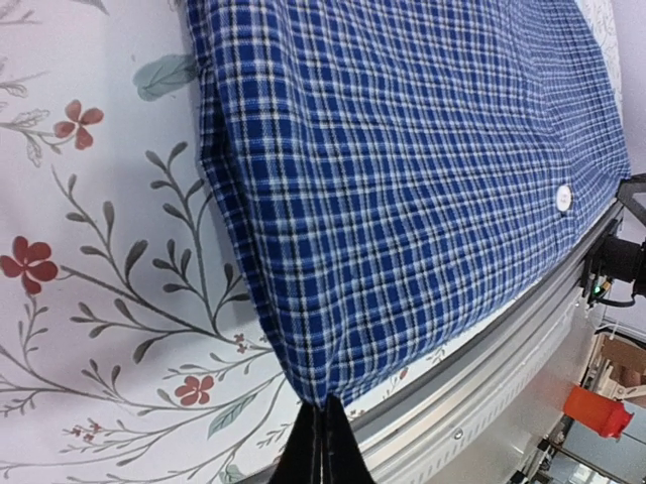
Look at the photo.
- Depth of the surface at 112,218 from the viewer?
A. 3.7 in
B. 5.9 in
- A
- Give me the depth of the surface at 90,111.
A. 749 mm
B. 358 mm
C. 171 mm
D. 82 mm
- D
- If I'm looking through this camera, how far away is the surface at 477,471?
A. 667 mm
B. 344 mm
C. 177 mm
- B
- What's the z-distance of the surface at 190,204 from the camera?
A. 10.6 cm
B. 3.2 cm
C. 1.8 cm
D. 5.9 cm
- A
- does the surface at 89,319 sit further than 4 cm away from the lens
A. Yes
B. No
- A
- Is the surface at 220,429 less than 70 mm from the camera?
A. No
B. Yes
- A
